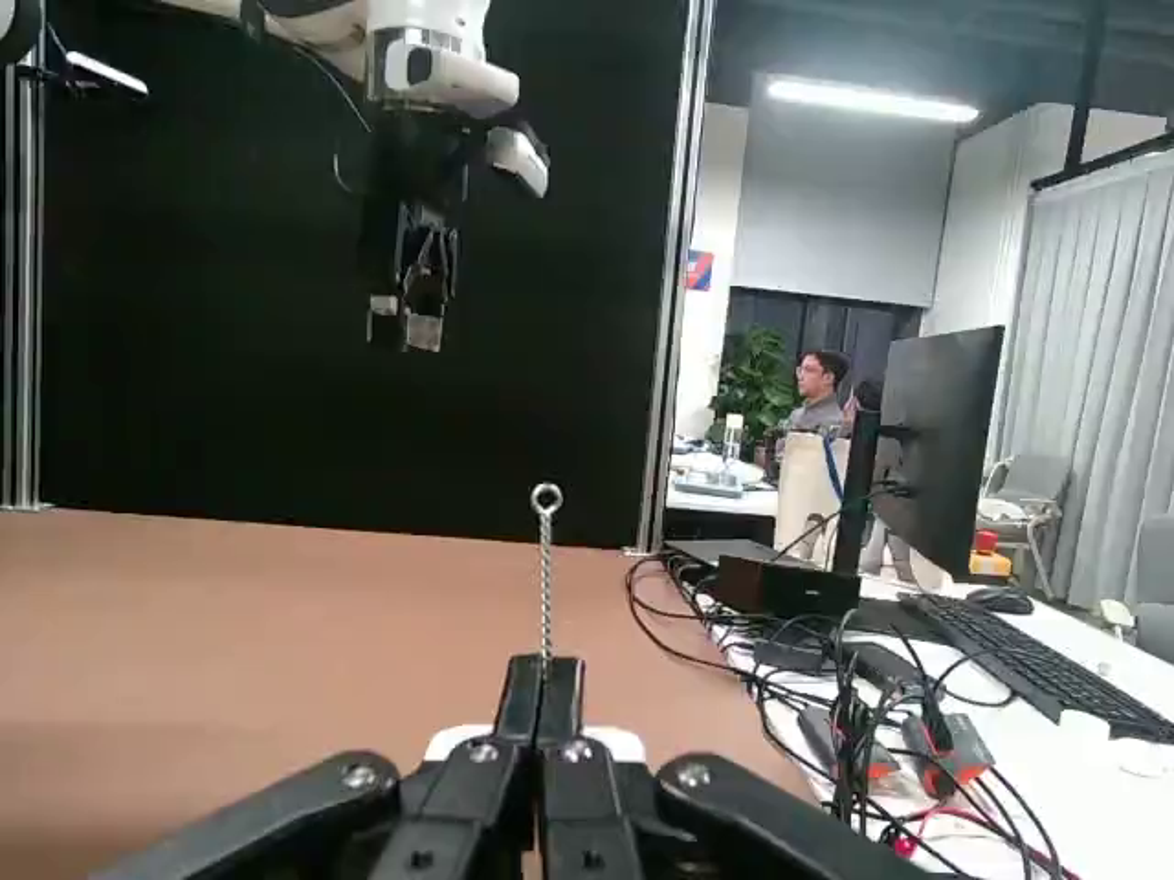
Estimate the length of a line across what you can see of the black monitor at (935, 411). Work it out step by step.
Physical size: about 31.6 cm
Opposite edges: (915, 549), (948, 333)
Size in pixels = sqrt((948 - 915)^2 + (549 - 333)^2) = 219 px
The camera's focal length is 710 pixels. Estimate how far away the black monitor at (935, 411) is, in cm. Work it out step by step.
Distance from the camera = focal length * physical size / size in pixels = 710 * 31.6 / 219 = 102.4 cm
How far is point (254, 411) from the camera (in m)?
1.305
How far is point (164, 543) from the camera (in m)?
1.145
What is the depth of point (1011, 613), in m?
1.243
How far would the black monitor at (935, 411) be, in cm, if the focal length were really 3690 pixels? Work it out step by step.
Distance from the camera = focal length * physical size / size in pixels = 3690 * 31.6 / 219 = 532.4 cm
